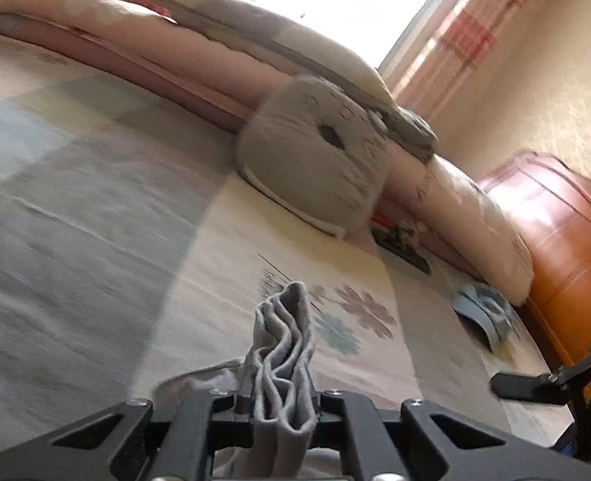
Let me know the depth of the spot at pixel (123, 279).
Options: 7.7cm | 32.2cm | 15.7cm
32.2cm
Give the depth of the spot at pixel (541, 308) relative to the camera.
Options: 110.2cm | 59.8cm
110.2cm
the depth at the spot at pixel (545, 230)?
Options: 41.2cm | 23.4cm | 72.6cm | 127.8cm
127.8cm
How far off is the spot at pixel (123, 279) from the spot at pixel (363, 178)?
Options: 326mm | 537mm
537mm
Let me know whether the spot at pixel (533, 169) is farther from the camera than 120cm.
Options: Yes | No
Yes
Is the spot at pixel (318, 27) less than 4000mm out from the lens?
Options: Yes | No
Yes
